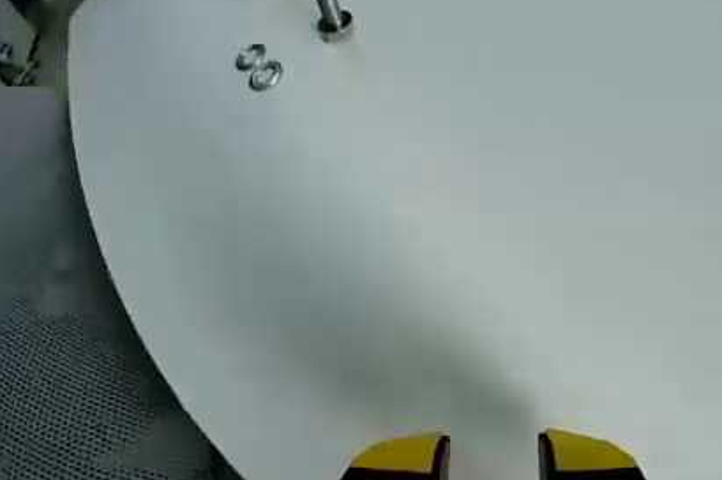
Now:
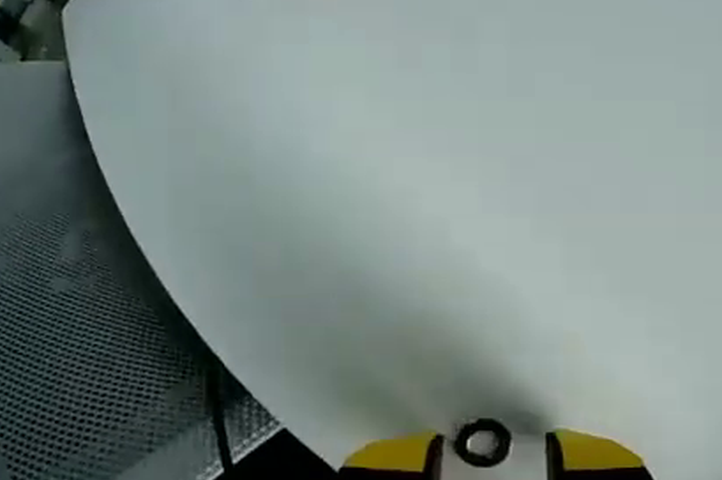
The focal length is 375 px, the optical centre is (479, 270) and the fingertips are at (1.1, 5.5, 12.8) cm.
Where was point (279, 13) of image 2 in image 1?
[281, 116]
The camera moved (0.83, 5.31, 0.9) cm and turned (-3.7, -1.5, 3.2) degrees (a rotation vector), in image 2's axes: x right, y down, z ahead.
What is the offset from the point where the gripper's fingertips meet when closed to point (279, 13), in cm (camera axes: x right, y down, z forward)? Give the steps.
Match in image 1: (281, 116)
Lens distortion: too large to triangulate
Depth by eye ≈ 13.6 cm
Right of the camera ≈ -10.1 cm
Down from the camera ≈ -13.0 cm
From the fingertips = (right, down, depth) − fingertips = (-10.1, -13.0, 13.6) − (1.1, 5.5, 12.8) = (-11.2, -18.5, 0.8) cm
Between the fingers? no
